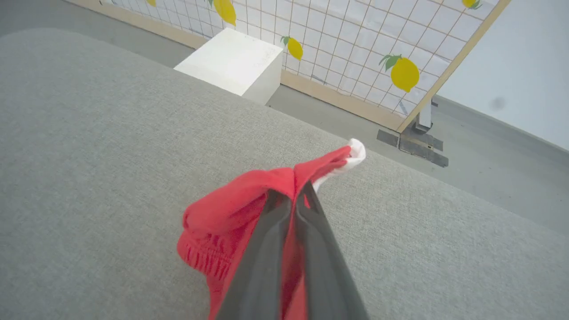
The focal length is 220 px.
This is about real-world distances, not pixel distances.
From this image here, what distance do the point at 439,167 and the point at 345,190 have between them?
0.70m

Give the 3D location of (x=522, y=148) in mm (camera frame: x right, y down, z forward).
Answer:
(891, -40, 779)

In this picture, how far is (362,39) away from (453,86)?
40.4cm

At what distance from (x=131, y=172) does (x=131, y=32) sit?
109.0 cm

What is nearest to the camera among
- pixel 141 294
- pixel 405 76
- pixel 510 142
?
pixel 141 294

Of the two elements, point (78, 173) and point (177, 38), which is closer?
point (78, 173)

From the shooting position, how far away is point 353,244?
0.622 ft

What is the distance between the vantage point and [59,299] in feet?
0.47

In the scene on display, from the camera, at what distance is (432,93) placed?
2.017 ft

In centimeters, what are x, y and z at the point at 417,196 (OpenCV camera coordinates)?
(14.1, 3.9, 22.9)

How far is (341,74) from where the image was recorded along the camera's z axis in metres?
0.70

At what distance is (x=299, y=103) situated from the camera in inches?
32.38

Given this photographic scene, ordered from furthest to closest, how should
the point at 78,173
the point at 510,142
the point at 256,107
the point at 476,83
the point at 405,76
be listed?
the point at 510,142
the point at 476,83
the point at 405,76
the point at 256,107
the point at 78,173

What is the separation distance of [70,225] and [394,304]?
266 millimetres

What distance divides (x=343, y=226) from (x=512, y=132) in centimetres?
97.2

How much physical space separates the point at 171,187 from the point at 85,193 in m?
0.07

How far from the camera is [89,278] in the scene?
154 millimetres

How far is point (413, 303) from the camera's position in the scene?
0.555ft

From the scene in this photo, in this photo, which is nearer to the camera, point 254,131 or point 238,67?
point 254,131

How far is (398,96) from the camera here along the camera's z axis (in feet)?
2.19

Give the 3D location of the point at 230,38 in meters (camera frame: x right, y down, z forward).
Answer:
(-0.179, -0.408, 0.736)

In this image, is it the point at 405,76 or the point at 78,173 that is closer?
the point at 78,173

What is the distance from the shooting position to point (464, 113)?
792 mm
